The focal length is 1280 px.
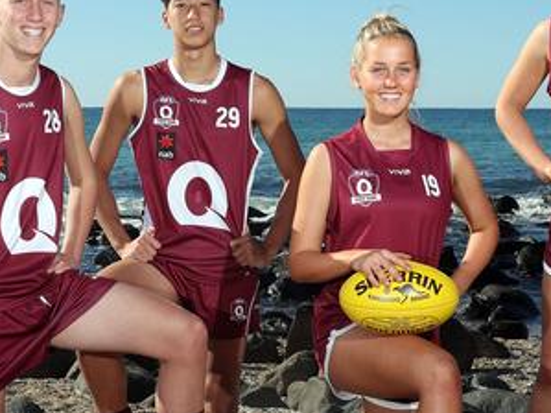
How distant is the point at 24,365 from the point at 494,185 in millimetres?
40363

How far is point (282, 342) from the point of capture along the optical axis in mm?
15384

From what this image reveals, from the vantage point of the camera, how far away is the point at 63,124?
5.17m

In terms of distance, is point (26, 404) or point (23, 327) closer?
point (23, 327)

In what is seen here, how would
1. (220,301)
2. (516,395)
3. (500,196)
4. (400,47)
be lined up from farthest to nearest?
(500,196) > (516,395) > (220,301) > (400,47)

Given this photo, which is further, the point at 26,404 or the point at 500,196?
the point at 500,196

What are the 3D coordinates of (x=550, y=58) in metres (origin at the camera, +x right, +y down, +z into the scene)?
(1.21, -0.65, 5.61)

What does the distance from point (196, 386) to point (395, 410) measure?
2.88 feet

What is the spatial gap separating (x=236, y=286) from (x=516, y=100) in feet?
5.02

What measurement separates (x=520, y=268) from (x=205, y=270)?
17.9m

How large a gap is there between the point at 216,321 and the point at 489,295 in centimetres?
1340

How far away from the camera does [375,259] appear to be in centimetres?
471

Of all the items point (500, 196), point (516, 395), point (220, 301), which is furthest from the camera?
point (500, 196)

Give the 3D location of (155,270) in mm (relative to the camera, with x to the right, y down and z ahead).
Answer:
(-538, 286, 5763)

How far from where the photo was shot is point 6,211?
4.97 metres

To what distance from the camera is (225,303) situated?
5857mm

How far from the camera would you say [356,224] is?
499 cm

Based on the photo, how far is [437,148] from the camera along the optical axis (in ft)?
16.6

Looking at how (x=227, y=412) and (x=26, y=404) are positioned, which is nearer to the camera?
(x=227, y=412)

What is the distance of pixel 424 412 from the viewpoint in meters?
4.55

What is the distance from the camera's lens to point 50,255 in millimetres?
5079

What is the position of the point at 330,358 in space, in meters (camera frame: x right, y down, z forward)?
(0.21, 0.58, 4.89)

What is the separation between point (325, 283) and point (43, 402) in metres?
6.09
